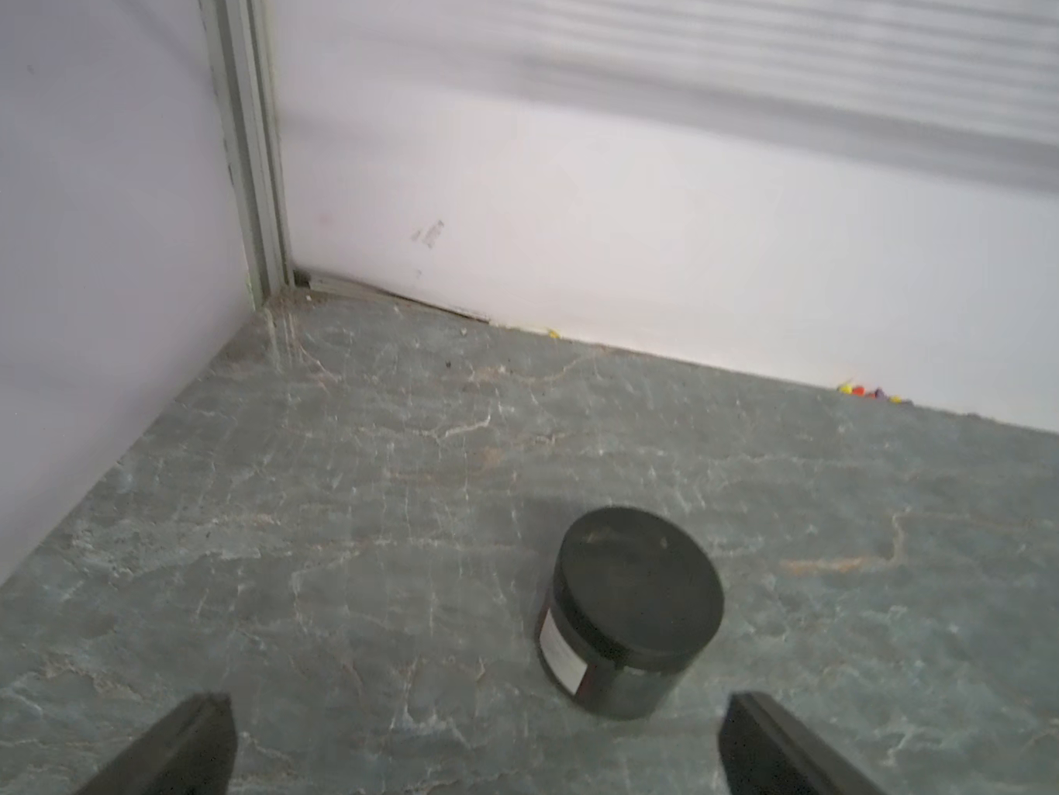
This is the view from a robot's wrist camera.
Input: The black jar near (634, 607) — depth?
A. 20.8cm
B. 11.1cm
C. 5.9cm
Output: A.
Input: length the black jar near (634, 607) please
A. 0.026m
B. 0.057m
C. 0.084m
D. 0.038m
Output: C.
